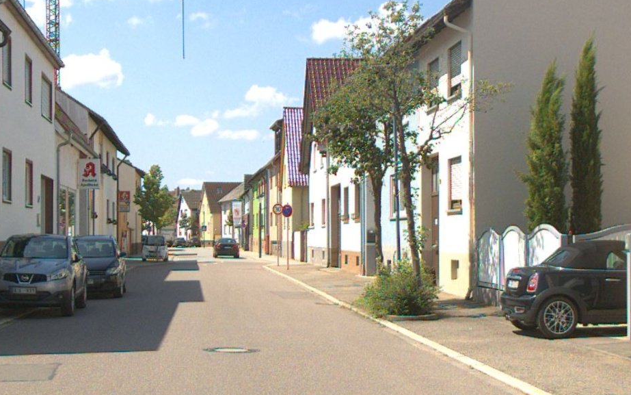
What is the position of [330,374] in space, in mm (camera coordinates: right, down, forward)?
(167, 1872, 12250)

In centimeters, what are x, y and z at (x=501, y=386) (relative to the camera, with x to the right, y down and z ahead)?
(196, 191, 1175)

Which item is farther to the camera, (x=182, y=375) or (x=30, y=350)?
(x=30, y=350)

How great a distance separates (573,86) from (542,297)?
10.4 m

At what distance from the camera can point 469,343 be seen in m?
16.1

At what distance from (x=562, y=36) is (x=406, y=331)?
10633mm

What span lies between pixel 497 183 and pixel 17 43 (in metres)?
14.1

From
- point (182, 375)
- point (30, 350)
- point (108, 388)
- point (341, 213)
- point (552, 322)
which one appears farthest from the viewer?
point (341, 213)

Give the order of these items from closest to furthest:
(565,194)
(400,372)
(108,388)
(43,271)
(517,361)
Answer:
1. (108,388)
2. (400,372)
3. (517,361)
4. (43,271)
5. (565,194)

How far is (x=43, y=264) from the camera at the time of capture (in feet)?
71.6

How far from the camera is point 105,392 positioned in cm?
1058

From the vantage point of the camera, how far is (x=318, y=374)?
1220 centimetres

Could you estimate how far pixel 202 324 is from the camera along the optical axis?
1928 cm

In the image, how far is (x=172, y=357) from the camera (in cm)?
1358

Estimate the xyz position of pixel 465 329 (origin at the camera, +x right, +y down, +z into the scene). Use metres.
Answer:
(2.48, 2.08, 18.41)

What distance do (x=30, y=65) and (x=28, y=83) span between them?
554mm

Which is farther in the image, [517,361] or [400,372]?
[517,361]

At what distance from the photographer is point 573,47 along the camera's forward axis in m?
26.2

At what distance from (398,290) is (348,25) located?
5.07m

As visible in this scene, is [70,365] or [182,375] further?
[70,365]

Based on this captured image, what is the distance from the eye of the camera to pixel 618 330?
17340 mm

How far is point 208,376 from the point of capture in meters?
11.7

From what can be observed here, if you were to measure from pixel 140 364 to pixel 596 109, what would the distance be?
16.2 meters
